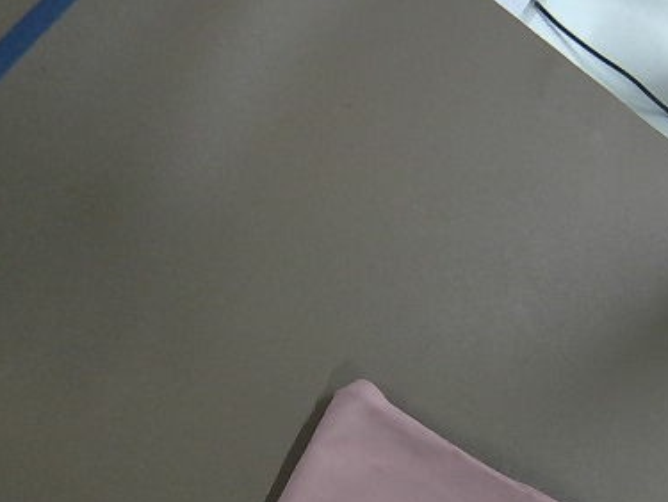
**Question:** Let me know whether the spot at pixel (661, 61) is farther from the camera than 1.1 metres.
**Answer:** Nope.

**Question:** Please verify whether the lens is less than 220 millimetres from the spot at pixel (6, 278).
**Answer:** Nope.

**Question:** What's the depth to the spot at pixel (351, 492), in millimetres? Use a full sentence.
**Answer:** Looking through the camera, the spot at pixel (351, 492) is about 318 millimetres away.

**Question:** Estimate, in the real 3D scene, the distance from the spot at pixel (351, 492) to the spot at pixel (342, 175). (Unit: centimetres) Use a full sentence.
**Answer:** The vector from the spot at pixel (351, 492) to the spot at pixel (342, 175) has a length of 13.9 centimetres.

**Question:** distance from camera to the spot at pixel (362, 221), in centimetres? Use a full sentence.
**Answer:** From the lens, the spot at pixel (362, 221) is about 36.8 centimetres away.

